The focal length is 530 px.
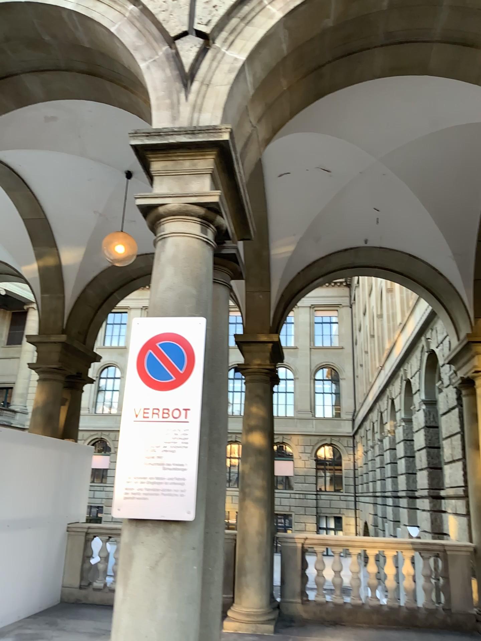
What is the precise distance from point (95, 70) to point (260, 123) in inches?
56.4

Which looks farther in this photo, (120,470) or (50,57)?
(50,57)

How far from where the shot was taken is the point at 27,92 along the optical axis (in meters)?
4.70

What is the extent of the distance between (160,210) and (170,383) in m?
1.02

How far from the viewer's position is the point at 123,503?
8.44 feet

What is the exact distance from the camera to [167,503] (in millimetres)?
2539

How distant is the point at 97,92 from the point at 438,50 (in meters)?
2.82

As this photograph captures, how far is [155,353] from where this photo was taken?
2756 millimetres

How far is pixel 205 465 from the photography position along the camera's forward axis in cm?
326

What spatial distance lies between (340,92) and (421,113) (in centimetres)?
77

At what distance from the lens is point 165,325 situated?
2830 millimetres

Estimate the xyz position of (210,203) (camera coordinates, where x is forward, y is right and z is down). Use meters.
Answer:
(3.09, -0.17, -0.64)

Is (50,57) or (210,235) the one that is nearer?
(210,235)

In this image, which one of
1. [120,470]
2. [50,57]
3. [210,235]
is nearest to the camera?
[120,470]

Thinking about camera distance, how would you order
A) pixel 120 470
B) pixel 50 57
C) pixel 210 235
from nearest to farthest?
pixel 120 470, pixel 210 235, pixel 50 57

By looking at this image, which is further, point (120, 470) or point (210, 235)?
point (210, 235)

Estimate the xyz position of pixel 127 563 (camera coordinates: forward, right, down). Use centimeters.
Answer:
(243, -51, 114)

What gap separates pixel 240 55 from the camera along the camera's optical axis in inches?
136

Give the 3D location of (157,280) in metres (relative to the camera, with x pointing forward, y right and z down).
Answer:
(2.98, -0.46, -0.19)

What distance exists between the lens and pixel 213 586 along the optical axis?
127 inches

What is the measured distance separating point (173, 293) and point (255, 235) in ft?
4.33

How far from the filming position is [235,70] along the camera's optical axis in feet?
11.3

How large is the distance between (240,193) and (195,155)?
75 centimetres
